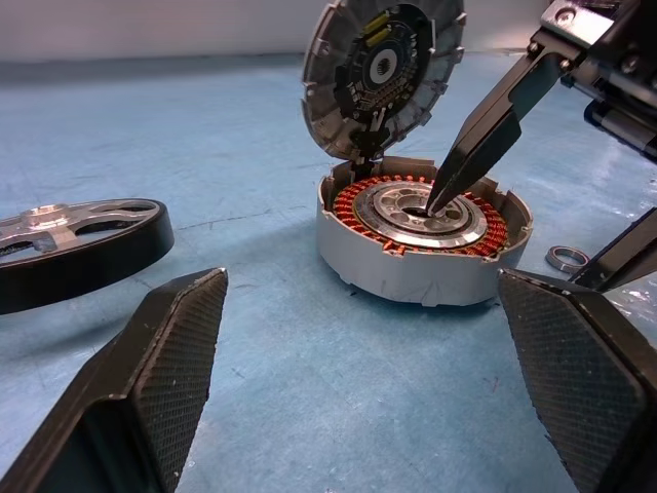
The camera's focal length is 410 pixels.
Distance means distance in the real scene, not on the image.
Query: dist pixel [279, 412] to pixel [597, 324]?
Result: 0.100 m
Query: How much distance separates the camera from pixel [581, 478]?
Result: 0.070 m
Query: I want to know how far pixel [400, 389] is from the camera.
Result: 0.145 m
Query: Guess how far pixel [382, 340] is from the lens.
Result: 0.164 m
